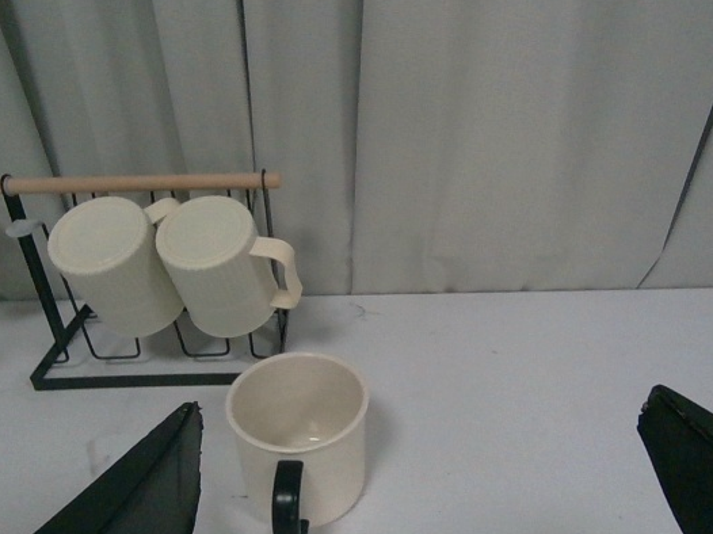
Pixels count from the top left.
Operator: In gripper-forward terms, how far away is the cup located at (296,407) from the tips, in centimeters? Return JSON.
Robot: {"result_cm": 24.2}
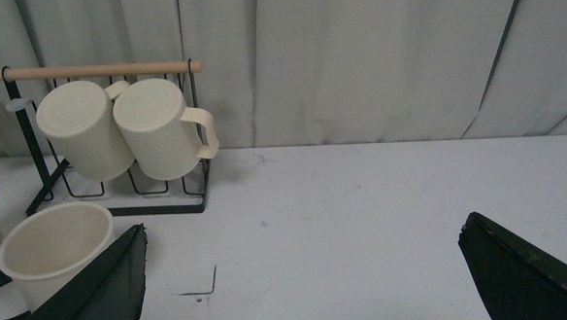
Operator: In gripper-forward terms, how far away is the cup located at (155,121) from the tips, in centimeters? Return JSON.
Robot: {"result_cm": 27.6}
